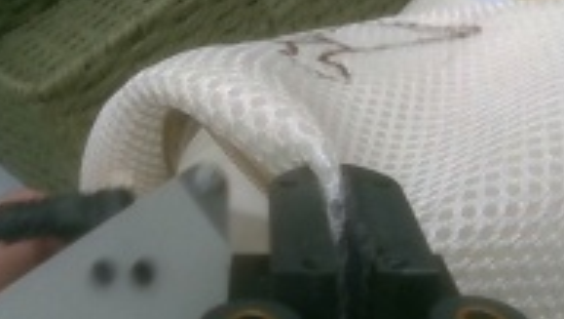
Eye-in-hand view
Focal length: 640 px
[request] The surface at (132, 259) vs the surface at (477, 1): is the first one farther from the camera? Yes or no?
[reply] no
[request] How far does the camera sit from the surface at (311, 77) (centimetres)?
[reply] around 17.6 cm
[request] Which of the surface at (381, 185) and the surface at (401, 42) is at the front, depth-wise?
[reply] the surface at (381, 185)
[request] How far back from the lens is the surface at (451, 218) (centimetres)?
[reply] around 13.5 cm
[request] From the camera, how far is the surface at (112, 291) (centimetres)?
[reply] around 11.8 cm
